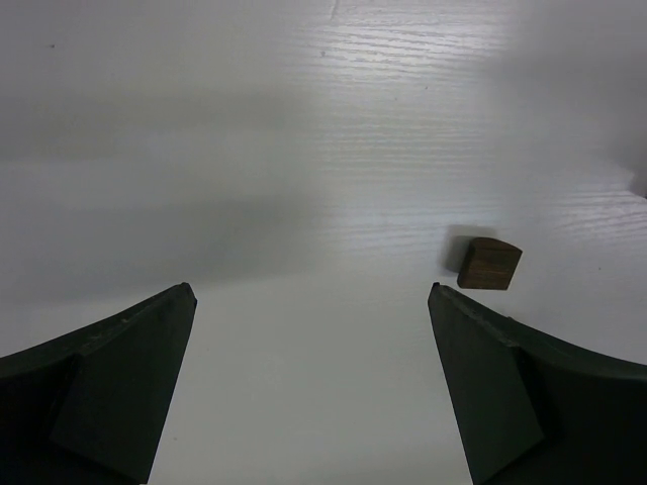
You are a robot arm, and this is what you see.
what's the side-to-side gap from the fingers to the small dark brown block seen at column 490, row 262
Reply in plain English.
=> Best guess: 10.9 centimetres right.
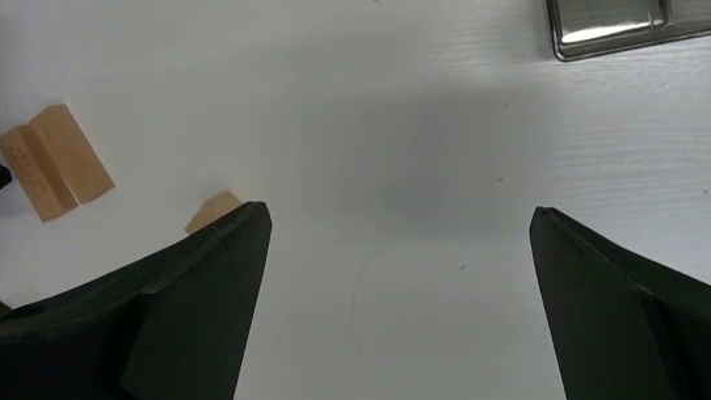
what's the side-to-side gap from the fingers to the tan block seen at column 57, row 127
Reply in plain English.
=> Best guess: 25.6 centimetres left.
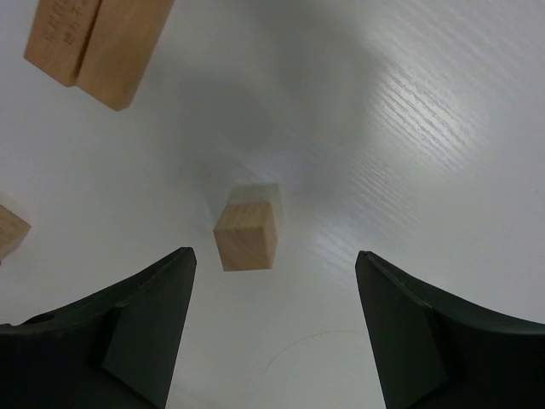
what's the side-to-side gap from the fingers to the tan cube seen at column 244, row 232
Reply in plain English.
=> Best guess: 1.6 centimetres left.
